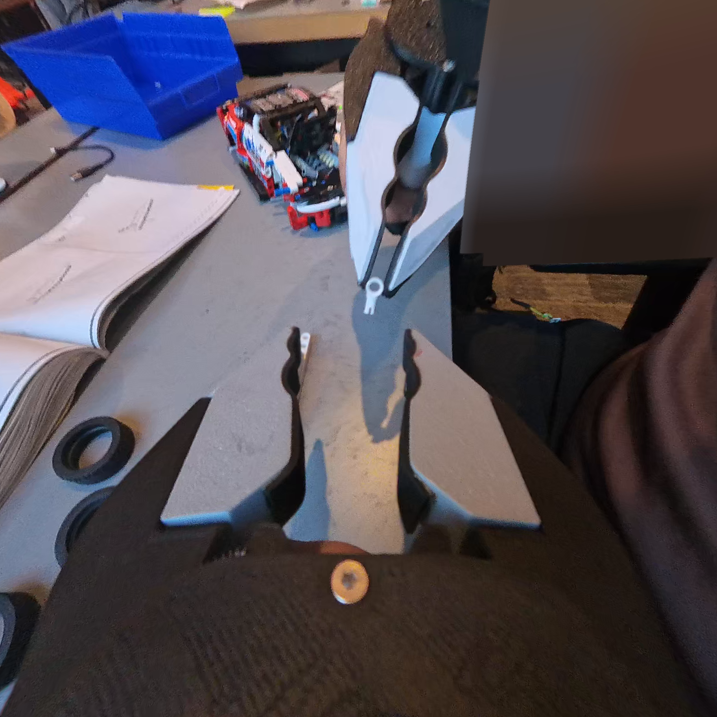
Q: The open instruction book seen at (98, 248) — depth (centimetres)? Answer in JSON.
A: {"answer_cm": 34}
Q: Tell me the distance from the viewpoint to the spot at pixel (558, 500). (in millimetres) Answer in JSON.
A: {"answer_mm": 66}
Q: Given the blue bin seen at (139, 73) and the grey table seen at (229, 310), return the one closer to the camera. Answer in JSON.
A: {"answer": "grey table"}
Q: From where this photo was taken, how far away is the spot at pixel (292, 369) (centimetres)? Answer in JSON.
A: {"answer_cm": 11}
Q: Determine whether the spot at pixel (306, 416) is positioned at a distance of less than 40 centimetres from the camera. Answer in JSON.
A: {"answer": true}
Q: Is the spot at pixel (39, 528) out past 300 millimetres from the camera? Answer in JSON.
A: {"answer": false}
